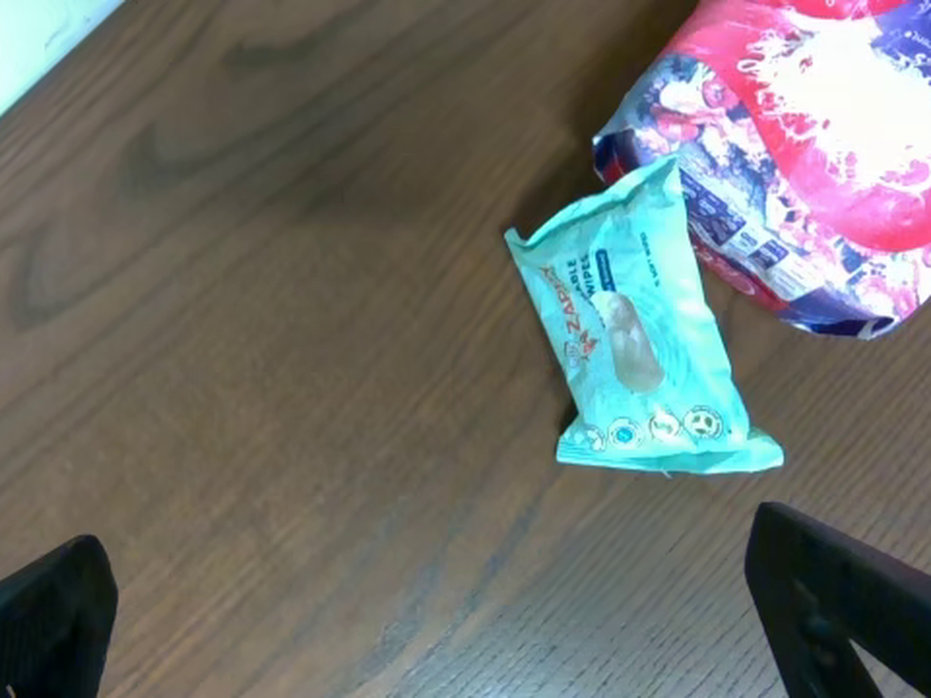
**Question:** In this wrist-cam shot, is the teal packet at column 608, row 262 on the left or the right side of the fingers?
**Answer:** right

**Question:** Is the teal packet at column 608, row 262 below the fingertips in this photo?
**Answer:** no

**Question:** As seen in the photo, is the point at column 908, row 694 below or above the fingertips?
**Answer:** below

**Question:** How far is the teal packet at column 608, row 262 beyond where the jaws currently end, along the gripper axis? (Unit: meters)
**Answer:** 0.171 m

